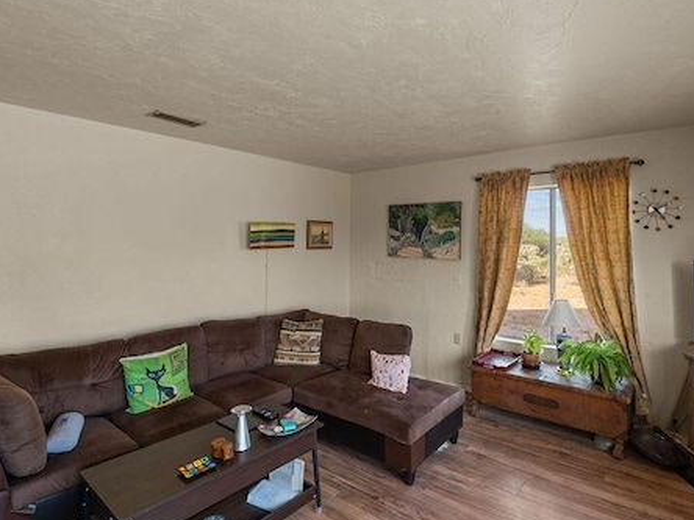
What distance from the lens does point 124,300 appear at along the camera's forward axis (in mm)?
3334

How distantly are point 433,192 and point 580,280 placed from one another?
173cm

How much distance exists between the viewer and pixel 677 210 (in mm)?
2876

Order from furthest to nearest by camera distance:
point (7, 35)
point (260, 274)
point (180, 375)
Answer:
point (260, 274) > point (180, 375) > point (7, 35)

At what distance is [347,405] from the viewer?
297cm

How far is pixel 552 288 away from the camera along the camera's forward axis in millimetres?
3605

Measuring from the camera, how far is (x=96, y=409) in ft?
9.22

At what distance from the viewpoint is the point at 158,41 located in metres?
1.79

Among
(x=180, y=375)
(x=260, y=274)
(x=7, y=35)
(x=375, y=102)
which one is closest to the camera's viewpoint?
(x=7, y=35)

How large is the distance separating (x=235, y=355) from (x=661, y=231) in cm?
370

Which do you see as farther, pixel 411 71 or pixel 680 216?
pixel 680 216

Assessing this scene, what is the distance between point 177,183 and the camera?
3.58m

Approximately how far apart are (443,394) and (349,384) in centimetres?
75

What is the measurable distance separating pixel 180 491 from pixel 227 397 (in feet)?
3.96

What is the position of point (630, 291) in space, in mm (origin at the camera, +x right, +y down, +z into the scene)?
(2298, 248, 3037)

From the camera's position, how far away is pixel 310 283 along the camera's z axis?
188 inches

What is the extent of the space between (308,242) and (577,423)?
10.5ft

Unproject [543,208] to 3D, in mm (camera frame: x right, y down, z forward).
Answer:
(1893, -501, 3624)

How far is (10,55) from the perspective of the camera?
1988 mm

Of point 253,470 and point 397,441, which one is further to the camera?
point 397,441

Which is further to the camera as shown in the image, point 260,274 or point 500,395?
point 260,274

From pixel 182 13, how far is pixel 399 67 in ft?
3.33

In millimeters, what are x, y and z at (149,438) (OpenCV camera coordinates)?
(-1191, 1077, 2559)
